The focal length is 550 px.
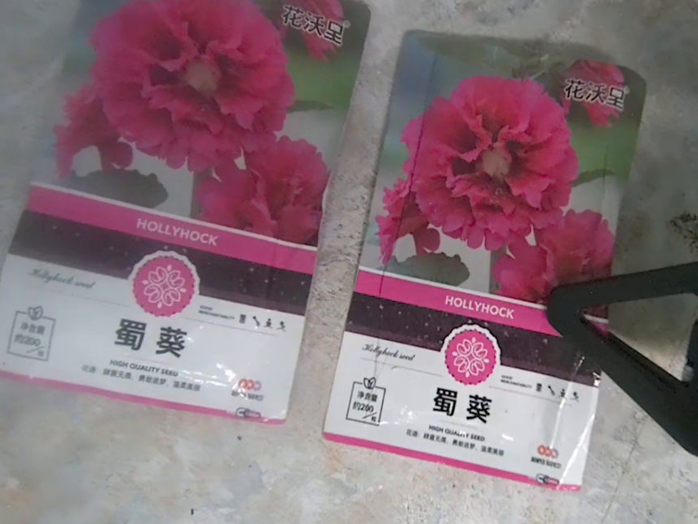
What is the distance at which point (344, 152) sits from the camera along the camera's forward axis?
25.0 centimetres

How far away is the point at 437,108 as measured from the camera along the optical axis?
248mm

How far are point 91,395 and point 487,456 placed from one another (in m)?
0.164

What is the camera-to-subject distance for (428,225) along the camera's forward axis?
0.802ft

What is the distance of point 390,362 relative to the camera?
9.47 inches

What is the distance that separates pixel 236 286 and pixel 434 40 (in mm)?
136

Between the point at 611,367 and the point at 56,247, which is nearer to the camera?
the point at 611,367

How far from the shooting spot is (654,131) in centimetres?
25.2

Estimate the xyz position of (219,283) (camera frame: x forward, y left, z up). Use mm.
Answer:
(240, 50, -8)

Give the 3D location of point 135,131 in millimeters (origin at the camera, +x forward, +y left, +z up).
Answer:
(245, 83, 50)

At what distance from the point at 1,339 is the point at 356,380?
0.135 m

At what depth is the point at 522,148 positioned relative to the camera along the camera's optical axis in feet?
0.811

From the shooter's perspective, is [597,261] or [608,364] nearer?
[608,364]

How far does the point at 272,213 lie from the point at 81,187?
7.3cm

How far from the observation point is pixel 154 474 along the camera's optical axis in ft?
0.787

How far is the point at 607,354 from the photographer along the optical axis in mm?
206

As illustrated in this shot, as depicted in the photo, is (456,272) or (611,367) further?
(456,272)

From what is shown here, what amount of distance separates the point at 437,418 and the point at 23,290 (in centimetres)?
17.1

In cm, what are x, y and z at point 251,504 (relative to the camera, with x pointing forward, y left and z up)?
(23.9, 3.7, -9.4)

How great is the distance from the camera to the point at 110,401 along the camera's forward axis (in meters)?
0.242

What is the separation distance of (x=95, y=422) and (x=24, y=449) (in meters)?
0.026
